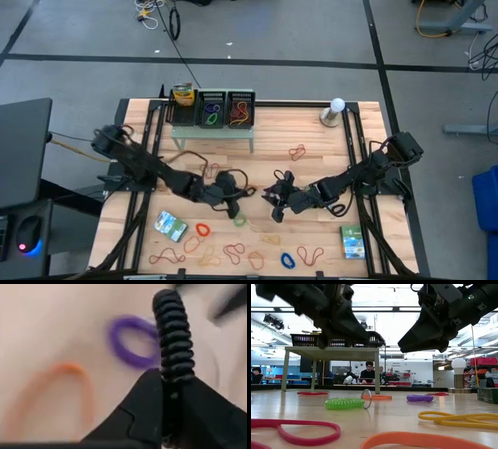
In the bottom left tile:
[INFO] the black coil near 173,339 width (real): 1.0 centimeters
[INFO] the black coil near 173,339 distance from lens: 10.0 centimeters
